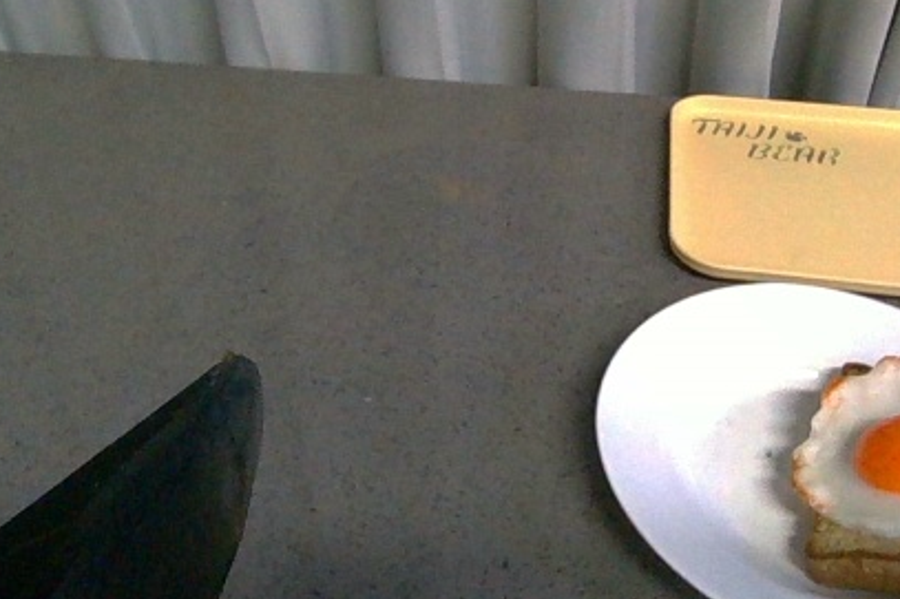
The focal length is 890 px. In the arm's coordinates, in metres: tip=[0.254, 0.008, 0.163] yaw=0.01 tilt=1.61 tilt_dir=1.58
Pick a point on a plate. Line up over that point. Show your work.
Plate: at (710, 390)
Where the gripper would land: below the picture
Error right in the picture ≈ 0.087 m
Error up in the picture ≈ 0.254 m
Picture right, in the arm's axes = (cos(yaw), sin(yaw)) = (cos(0.01), sin(0.01)) = (1.000, 0.010)
Picture up, in the arm's axes = (-sin(yaw), cos(yaw)) = (-0.010, 1.000)
Move = error right × picture right + error up × picture up = 0.087 × (1.000, 0.010) + 0.254 × (-0.010, 1.000) = (0.084, 0.255) m
New position = tip + move = (0.254, 0.008) + (0.084, 0.255) = (0.338, 0.263) m
Length of the move = √(0.084² + 0.255²) = 0.268 m
Lined up already (within 0.02 m)? 0.268 ≥ 0.02, so no
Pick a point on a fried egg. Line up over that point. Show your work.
Fried egg: at (881, 465)
Where the gripper would land: below the picture
Error right in the picture ≈ 0.140 m
Error up in the picture ≈ 0.183 m
Picture right, in the arm's axes = (cos(yaw), sin(yaw)) = (cos(0.01), sin(0.01)) = (1.000, 0.010)
Picture up, in the arm's axes = (-sin(yaw), cos(yaw)) = (-0.010, 1.000)
Move = error right × picture right + error up × picture up = 0.140 × (1.000, 0.010) + 0.183 × (-0.010, 1.000) = (0.138, 0.184) m
New position = tip + move = (0.254, 0.008) + (0.138, 0.184) = (0.392, 0.192) m
Length of the move = √(0.138² + 0.184²) = 0.230 m
Lined up already (within 0.02 m)? 0.230 ≥ 0.02, so no
